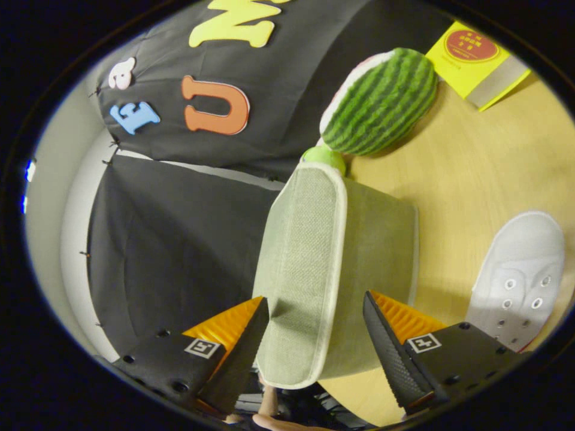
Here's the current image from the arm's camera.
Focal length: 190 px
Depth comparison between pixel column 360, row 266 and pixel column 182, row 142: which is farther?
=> pixel column 182, row 142
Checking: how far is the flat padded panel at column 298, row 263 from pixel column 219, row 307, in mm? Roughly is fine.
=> 1079 mm
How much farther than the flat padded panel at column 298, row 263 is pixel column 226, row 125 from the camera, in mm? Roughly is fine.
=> 484 mm
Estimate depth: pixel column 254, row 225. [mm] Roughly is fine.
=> 1026 mm
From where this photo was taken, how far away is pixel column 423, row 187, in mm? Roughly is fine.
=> 222 mm
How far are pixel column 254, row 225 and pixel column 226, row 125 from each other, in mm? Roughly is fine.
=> 601 mm
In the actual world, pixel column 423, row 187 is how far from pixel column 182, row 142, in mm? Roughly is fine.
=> 953 mm
